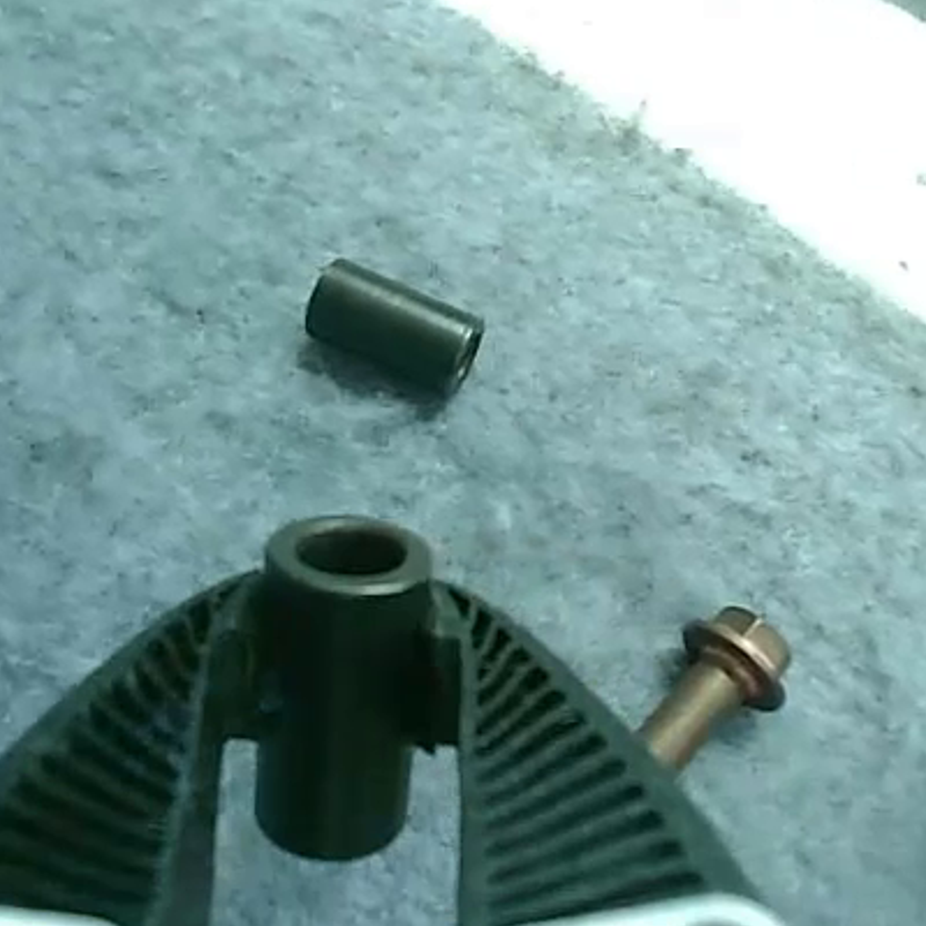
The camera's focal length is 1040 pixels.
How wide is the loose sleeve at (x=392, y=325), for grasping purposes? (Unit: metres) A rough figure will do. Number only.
0.02
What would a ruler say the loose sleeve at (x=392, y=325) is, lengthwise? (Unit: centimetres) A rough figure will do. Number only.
4
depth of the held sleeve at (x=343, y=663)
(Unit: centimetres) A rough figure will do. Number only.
12
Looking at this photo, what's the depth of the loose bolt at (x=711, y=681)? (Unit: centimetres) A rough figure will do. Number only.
18
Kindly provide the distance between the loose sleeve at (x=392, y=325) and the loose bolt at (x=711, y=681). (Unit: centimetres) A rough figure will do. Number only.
9
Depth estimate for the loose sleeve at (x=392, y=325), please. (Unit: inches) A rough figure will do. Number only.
8
